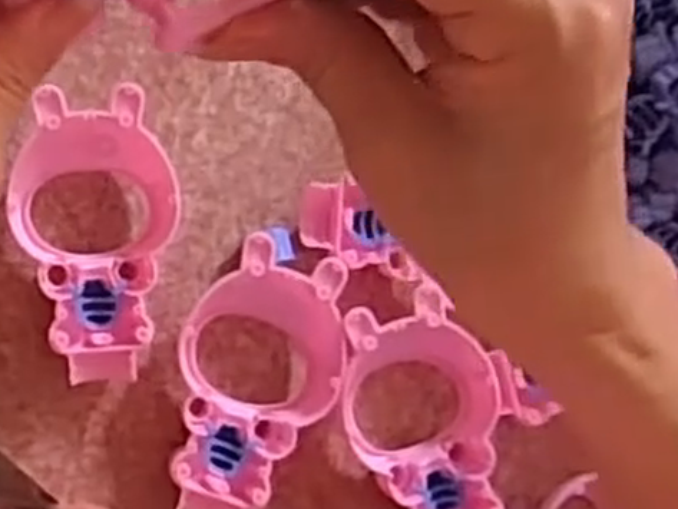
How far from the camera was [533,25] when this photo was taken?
0.227 meters

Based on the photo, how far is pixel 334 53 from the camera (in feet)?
0.828

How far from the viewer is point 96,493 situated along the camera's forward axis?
371mm

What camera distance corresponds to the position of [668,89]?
1.413 feet

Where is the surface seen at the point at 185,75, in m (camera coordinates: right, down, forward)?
(-0.060, -0.069, 0.395)

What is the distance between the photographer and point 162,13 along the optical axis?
252 mm

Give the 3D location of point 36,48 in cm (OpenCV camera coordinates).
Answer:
(-7.1, -4.9, 23.5)

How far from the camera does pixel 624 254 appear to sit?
0.275 meters

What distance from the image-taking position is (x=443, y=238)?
0.854 feet

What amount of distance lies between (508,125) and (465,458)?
0.204m

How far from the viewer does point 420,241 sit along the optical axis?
262mm

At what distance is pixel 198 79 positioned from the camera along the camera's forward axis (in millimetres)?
397

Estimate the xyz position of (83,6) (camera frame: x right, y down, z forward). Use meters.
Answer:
(-0.060, -0.059, 0.237)

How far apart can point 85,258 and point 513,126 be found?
18.2 centimetres
